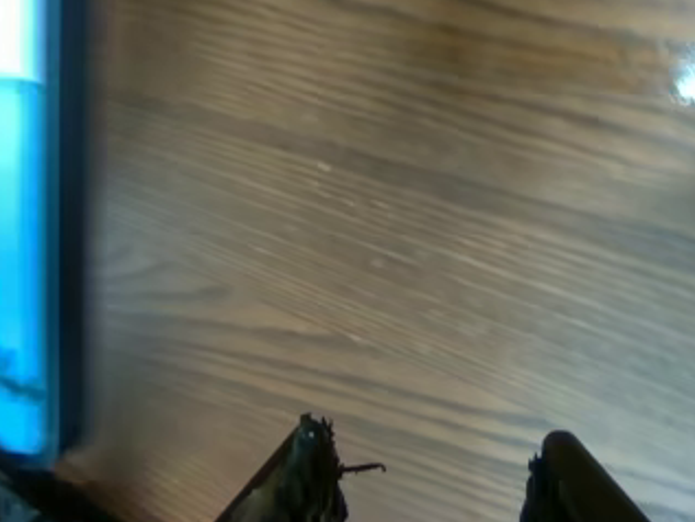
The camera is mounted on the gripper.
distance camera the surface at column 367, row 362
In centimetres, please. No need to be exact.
33 centimetres.
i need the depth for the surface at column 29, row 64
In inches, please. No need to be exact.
3 inches.
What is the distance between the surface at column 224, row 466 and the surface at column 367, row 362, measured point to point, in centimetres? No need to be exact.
14 centimetres.
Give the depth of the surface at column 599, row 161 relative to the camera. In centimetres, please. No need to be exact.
24 centimetres.
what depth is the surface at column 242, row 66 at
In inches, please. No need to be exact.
13 inches.
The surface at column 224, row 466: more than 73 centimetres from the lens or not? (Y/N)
N.
